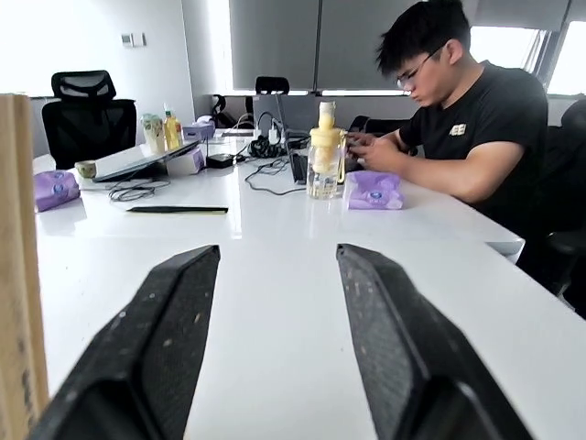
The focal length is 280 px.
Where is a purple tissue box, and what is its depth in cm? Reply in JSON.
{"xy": [56, 187], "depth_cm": 62.3}
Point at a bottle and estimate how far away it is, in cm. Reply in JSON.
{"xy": [326, 150], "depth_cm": 63.5}
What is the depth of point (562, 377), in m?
0.253
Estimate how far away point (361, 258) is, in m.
0.080
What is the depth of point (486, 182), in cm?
65.2
